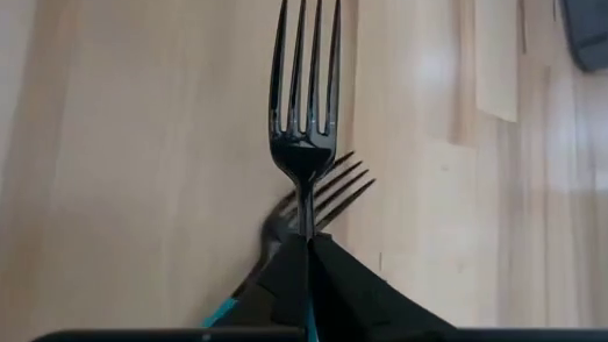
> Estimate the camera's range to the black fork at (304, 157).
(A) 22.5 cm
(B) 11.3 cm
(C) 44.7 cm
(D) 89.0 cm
(B) 11.3 cm
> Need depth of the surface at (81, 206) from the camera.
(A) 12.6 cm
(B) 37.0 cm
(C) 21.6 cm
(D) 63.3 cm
(A) 12.6 cm
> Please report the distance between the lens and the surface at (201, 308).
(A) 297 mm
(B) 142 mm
(B) 142 mm
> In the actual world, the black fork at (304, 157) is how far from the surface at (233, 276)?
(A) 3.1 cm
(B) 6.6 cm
(B) 6.6 cm
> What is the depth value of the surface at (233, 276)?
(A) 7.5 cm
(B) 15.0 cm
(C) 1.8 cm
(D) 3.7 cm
(B) 15.0 cm
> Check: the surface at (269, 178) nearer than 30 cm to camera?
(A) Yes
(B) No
(A) Yes
